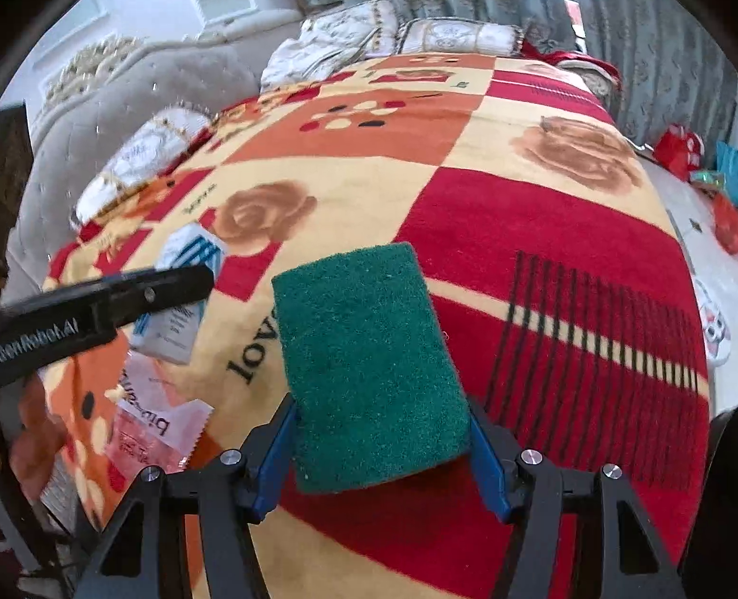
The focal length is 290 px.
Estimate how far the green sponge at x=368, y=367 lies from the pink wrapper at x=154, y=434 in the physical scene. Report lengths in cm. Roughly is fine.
12 cm
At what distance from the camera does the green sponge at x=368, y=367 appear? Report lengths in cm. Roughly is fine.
11 cm
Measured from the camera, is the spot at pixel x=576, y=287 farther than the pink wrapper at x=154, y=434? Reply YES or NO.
YES
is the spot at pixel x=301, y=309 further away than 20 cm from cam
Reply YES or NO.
NO
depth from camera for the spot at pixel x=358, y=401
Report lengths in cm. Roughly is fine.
10 cm
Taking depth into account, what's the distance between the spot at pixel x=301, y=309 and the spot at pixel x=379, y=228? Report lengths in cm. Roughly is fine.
10 cm
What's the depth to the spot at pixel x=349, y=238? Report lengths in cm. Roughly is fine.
20 cm
